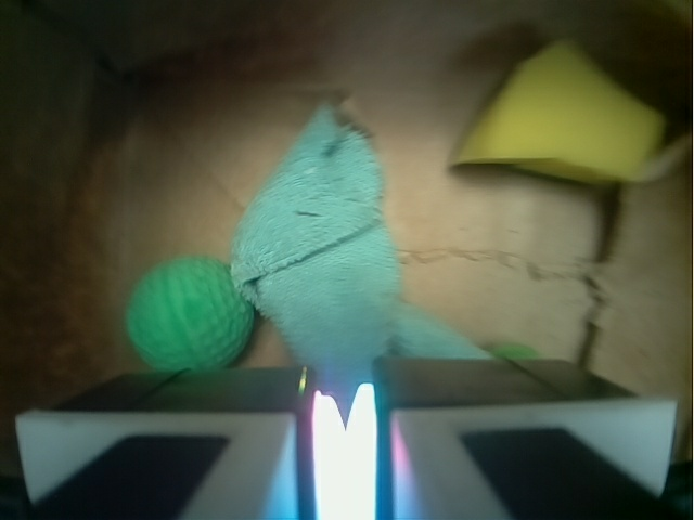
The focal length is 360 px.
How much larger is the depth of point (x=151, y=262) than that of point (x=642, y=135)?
By about 3.5 cm.
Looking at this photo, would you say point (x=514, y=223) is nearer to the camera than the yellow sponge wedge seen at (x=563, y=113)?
No
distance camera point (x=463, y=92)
Roughly 13.6 cm.
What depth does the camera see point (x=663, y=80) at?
Roughly 12.7 cm from the viewpoint.
